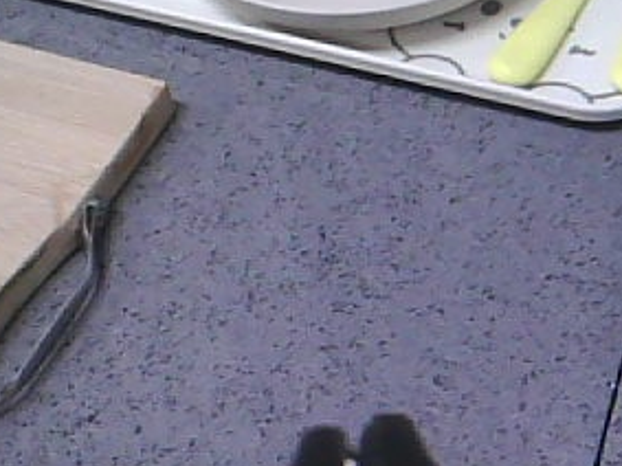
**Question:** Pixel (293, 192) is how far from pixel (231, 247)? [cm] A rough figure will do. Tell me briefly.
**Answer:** Close to 3 centimeters.

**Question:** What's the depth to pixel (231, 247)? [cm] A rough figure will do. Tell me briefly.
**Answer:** Around 42 centimeters.

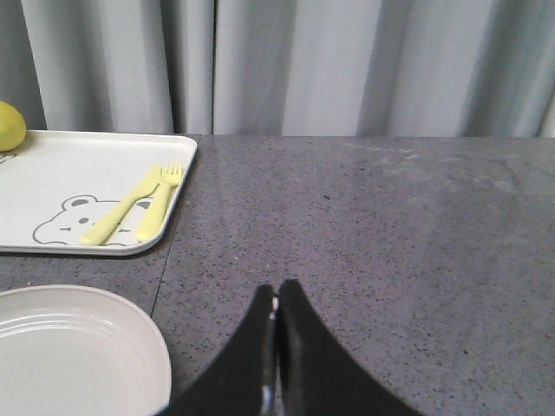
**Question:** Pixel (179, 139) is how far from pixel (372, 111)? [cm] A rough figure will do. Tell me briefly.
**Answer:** Close to 31 centimeters.

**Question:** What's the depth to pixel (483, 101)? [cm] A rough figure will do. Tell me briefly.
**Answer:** Around 69 centimeters.

